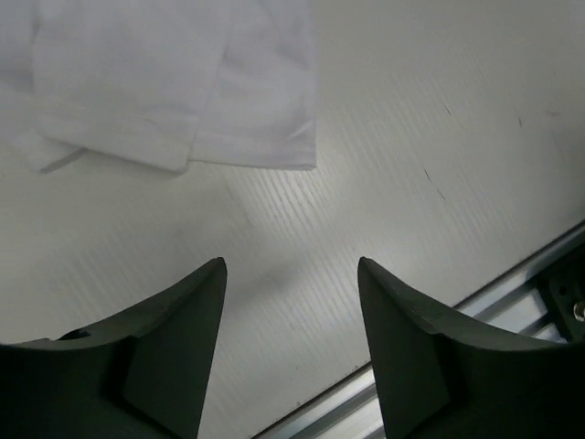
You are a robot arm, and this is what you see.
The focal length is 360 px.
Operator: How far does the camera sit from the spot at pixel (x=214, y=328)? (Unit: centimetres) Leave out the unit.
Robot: 12.6
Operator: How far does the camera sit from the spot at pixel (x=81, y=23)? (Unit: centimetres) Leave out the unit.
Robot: 20.5
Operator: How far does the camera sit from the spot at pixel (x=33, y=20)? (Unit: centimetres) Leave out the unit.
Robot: 20.1
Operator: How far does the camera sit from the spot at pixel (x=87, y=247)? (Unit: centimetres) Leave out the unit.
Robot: 20.8
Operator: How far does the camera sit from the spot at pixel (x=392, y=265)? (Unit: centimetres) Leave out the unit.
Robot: 24.2
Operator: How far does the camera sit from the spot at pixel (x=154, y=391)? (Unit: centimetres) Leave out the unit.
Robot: 7.5
